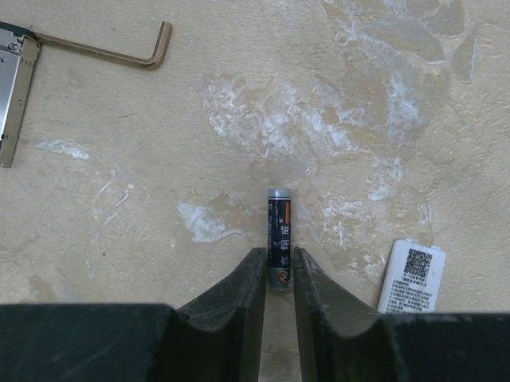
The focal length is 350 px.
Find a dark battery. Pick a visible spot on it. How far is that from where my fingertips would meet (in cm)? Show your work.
Where the fingertips would meet: pixel (278, 256), depth ≈ 14.8 cm
Dark battery: pixel (280, 232), depth ≈ 14.4 cm
Forward = object depth - fingertip depth = 14.4 - 14.8 = -0.4 cm
Right of the fingertips ≈ 0.1 cm
Down from the fingertips ≈ -1.1 cm
Total distance = √(forward² + right² + down²) = √((-0.4)² + 0.1² + (-1.1)²) = 1.2 cm
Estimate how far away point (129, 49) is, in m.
0.151
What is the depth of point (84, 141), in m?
0.152
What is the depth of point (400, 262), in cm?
15.1
